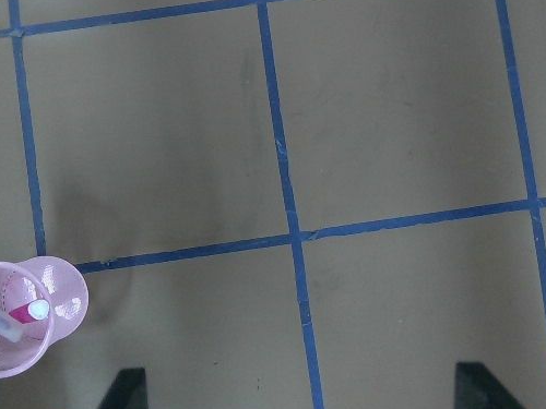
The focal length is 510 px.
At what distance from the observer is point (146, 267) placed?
494 mm

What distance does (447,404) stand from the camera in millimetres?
503

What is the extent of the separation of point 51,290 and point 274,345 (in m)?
0.213

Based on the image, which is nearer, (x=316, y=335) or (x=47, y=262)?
(x=47, y=262)

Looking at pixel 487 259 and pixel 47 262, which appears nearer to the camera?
pixel 47 262

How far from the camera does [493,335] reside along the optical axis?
1.657 feet

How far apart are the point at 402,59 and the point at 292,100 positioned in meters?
0.117

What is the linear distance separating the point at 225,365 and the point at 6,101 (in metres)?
0.336

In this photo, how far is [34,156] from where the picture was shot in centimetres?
49.0

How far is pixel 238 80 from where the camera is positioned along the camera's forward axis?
0.499 metres

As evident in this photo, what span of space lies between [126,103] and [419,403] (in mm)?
411

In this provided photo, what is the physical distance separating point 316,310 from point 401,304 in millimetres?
84

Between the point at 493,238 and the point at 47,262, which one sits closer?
the point at 47,262

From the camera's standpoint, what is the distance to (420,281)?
0.503 metres

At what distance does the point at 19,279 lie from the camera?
18.71 inches

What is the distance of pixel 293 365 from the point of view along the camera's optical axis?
0.498 meters

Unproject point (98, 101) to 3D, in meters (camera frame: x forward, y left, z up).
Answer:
(0.493, 0.171, 0.101)

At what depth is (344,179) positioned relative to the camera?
0.502 m

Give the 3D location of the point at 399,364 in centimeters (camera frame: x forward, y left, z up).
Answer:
(50.2, -12.3, -15.6)

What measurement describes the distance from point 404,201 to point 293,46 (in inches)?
7.43

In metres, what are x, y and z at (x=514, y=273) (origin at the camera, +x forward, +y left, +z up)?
(0.506, -0.237, -0.068)
